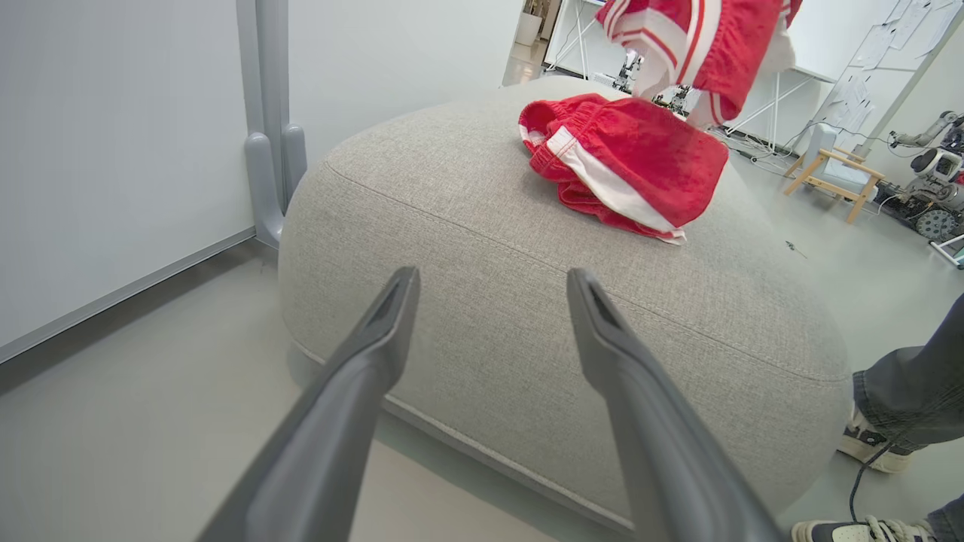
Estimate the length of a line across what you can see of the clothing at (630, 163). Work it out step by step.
Physical size ≈ 20.1 cm
Opposite edges: (520, 117), (710, 197)
Size in pixels = √((710 - 520)² + (197 - 117)²) = 206 px
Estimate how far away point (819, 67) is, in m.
2.68
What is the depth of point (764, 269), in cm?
33.0
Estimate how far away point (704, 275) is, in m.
0.30
